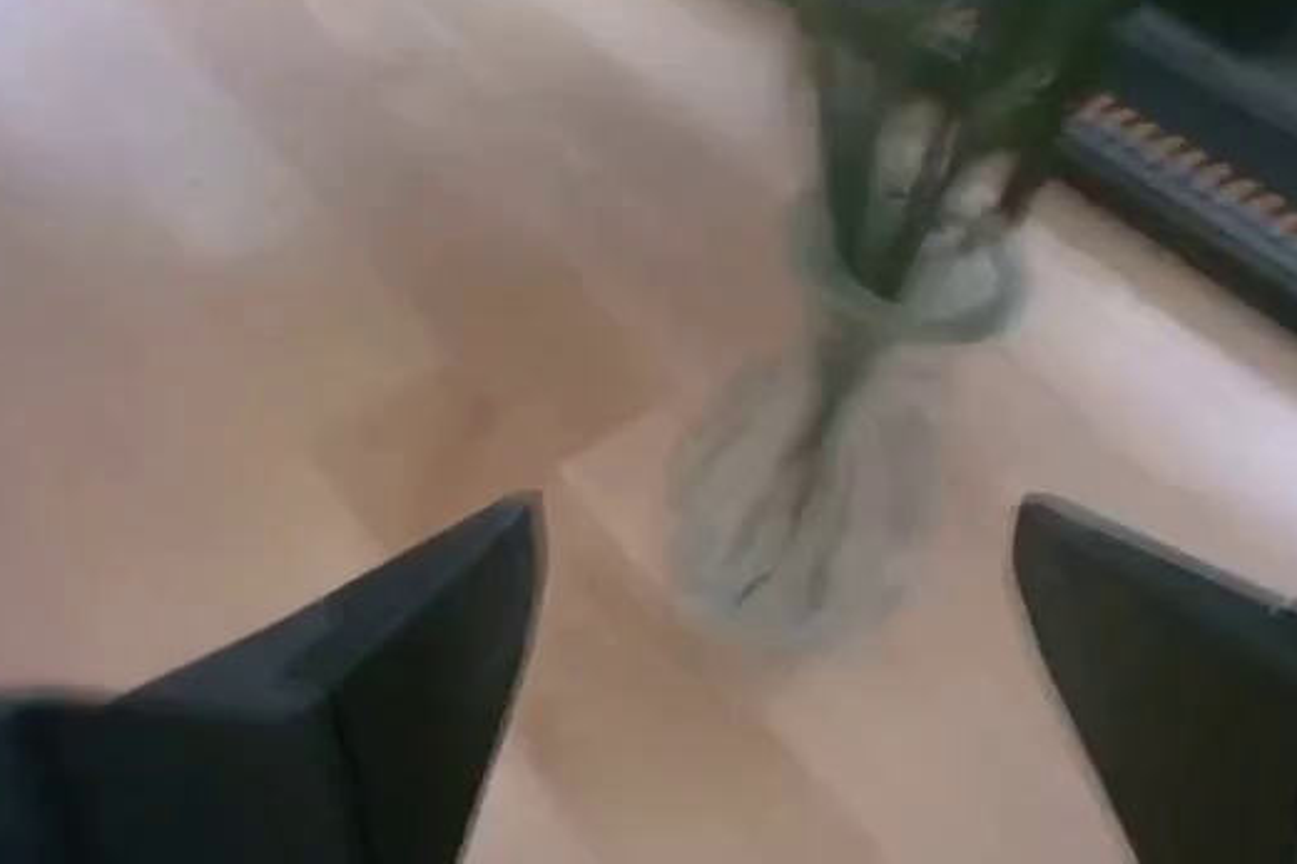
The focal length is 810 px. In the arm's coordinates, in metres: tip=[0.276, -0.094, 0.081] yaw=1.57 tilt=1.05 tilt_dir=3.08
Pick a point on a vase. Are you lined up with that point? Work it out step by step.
Vase: at (847, 501)
Where the gripper would land if it went straight down: (706, 762)
Gap right in the image ≈ 0.041 m
Gap up in the image ≈ 0.073 m
Image right, in the arm's axes = (cos(yaw), sin(yaw)) = (cos(1.57), sin(1.57)) = (0.001, 1.000)
Image up, in the arm's axes = (-sin(yaw), cos(yaw)) = (-1.000, 0.001)
Move = gap right × image right + gap up × image up = 0.041 × (0.001, 1.000) + 0.073 × (-1.000, 0.001) = (-0.073, 0.041) m
Goal = tip + move = (0.276, -0.094) + (-0.073, 0.041) = (0.203, -0.053) m
Distance to move = √((-0.073)² + 0.041²) = 0.084 m
Lined up (within 0.02 m)? 0.084 ≥ 0.02, so no
